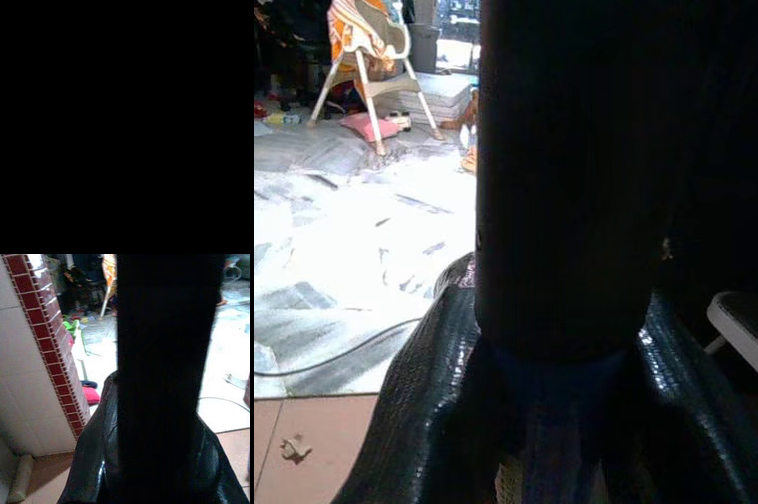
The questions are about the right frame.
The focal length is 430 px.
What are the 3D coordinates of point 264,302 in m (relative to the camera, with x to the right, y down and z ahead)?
(-0.719, 0.152, 1.264)

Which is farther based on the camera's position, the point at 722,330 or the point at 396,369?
the point at 722,330

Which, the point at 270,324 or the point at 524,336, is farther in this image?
the point at 270,324

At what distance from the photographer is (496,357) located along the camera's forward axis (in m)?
0.063

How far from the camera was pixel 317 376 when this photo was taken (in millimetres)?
1072

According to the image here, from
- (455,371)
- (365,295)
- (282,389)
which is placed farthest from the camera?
(365,295)

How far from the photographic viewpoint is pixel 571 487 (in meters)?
0.075

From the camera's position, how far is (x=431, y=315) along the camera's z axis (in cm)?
6.6

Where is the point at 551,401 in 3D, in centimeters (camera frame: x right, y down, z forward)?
(0.7, 2.2, 6.4)

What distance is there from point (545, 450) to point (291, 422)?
1.075m

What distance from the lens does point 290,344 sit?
3.752 ft

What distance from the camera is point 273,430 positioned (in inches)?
36.92

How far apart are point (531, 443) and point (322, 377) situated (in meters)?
1.140

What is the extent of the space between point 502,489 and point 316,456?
99.9cm

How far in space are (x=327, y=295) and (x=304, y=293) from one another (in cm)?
6.7

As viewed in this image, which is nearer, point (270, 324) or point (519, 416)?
point (519, 416)

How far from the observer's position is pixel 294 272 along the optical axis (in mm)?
1404

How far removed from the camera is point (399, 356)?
0.204ft

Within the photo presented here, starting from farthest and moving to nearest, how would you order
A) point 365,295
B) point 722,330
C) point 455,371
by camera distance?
point 365,295 > point 722,330 > point 455,371

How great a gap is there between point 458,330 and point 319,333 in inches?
49.71

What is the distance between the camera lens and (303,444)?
36.32 inches

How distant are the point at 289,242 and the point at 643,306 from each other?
1.690 m

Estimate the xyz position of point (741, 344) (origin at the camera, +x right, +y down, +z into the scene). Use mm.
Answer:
(431, 167, 784)
